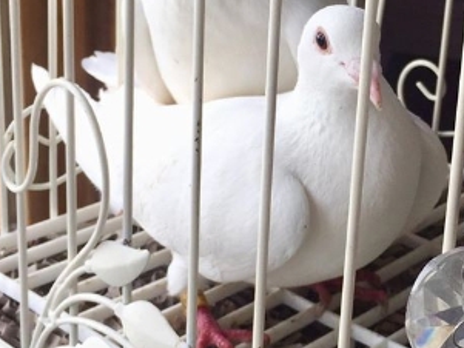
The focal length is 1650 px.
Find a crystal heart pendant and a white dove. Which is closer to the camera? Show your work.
Crystal heart pendant: at (453, 321), depth ≈ 53.3 cm
White dove: at (295, 170), depth ≈ 69.1 cm
Compare the depths: 53.3 < 69.1
Answer: crystal heart pendant
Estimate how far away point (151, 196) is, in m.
0.708
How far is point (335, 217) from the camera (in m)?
0.694
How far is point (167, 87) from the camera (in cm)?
77.3
